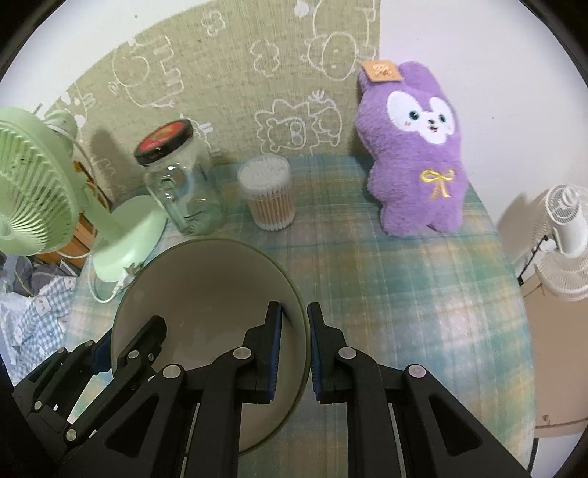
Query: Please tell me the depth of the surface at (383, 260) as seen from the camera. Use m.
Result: 0.235 m
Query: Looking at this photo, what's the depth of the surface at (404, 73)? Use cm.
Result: 18.2 cm
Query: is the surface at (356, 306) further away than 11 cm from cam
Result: yes
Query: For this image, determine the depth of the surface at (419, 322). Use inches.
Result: 7.6 in
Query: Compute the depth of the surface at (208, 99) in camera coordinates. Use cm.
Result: 24.8 cm
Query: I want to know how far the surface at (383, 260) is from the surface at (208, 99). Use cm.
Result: 31.0 cm
